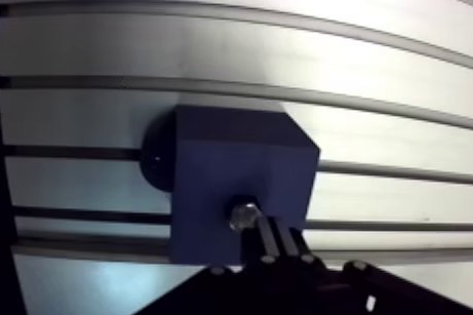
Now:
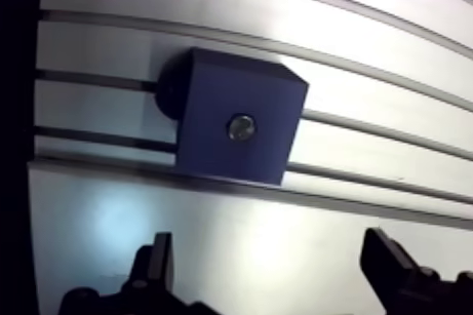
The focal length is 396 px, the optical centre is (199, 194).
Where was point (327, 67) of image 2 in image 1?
[337, 108]
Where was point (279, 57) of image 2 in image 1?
[281, 105]
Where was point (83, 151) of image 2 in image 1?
[70, 229]
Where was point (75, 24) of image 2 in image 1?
[40, 90]
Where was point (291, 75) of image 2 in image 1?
[299, 133]
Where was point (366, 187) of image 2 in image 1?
[389, 233]
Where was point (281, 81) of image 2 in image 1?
[286, 149]
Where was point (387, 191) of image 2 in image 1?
[412, 234]
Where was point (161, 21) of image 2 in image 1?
[138, 76]
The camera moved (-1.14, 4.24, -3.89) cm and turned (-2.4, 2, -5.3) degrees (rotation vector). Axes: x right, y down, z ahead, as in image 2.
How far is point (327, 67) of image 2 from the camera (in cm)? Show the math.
Same point in image 1: (337, 108)
Lens distortion: too large to triangulate
Estimated depth ≈ 29.9 cm
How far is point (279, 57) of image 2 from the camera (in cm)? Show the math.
Same point in image 1: (281, 105)
Lens distortion: too large to triangulate
Estimated depth ≈ 29.6 cm
